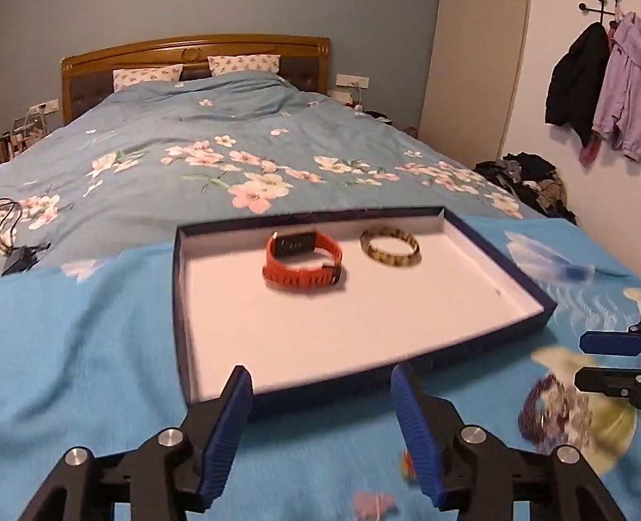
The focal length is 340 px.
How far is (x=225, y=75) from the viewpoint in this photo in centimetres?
170.1

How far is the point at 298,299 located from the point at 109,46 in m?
2.340

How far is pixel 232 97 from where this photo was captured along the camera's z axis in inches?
61.29

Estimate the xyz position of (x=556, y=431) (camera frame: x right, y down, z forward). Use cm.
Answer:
(16.4, 11.4, 16.7)

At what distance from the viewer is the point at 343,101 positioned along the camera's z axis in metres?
2.262

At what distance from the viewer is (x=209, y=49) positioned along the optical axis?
1731mm

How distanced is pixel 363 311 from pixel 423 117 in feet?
8.813

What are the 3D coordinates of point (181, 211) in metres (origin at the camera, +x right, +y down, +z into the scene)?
(-0.210, -0.077, 0.476)

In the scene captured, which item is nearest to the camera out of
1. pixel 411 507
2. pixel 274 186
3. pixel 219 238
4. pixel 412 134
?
pixel 411 507

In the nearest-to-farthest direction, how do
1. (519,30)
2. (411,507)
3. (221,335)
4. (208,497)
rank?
(208,497)
(411,507)
(221,335)
(519,30)

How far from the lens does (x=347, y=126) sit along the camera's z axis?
1.288 metres

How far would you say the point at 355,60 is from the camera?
2136 mm

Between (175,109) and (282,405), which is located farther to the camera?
(175,109)

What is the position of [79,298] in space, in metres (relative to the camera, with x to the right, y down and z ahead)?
(-0.200, 0.027, 0.226)

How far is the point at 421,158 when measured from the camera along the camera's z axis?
102.9 centimetres

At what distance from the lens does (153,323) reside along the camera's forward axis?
0.223 m

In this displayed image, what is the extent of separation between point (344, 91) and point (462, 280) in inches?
91.18

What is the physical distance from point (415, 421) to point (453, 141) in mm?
2526

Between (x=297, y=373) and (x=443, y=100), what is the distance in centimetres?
259.0

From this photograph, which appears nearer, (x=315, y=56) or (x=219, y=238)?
(x=219, y=238)

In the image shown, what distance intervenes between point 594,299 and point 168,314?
0.457 metres

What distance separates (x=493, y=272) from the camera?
0.317 metres

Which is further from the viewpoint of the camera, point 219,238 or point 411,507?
point 219,238
